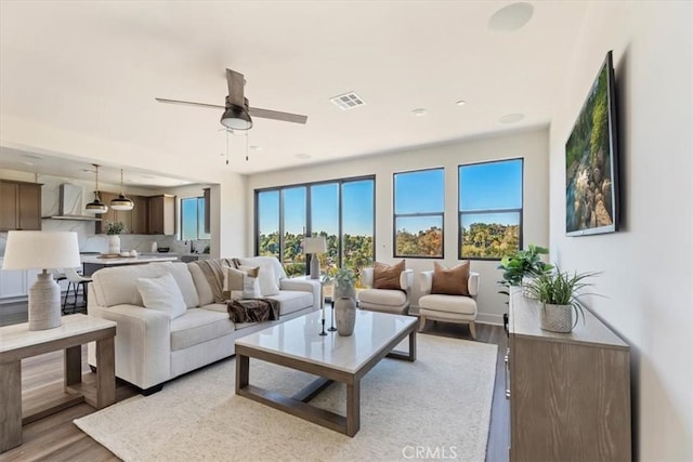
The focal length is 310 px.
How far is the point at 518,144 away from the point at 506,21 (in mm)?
2684

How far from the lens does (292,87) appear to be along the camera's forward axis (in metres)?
3.04

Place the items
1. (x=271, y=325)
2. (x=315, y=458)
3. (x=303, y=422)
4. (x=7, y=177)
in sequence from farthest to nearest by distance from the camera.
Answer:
(x=7, y=177), (x=271, y=325), (x=303, y=422), (x=315, y=458)

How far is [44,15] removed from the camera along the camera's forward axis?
2064 millimetres

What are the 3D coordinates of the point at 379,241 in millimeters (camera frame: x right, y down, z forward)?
(589, 193, 5535)

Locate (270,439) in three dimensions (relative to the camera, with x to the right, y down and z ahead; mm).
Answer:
(-469, 1283, 1904)

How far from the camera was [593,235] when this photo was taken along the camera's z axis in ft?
5.95

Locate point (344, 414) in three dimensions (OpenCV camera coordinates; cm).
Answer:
(-1, 131, 221)

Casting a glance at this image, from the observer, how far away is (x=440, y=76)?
9.37 ft

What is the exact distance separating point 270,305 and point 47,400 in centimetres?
186

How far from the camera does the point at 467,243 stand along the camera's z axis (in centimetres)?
480

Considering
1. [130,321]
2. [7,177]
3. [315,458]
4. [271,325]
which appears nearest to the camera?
[315,458]

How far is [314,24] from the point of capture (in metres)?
2.16

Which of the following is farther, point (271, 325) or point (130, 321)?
point (271, 325)

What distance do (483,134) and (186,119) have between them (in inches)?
158

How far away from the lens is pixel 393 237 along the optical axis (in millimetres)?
5418

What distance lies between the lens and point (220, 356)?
298 cm

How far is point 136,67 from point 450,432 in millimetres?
3743

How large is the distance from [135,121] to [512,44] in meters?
4.22

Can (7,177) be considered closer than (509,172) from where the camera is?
No

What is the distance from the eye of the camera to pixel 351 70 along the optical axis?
2.76m

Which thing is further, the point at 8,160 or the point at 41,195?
the point at 41,195

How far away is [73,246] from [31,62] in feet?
5.66
